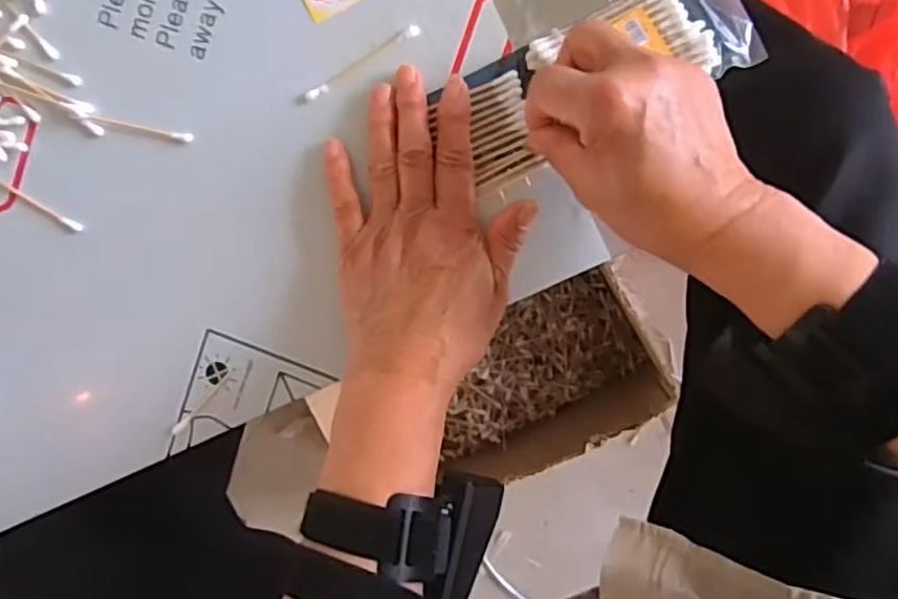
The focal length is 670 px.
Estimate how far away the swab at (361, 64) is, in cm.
37.1
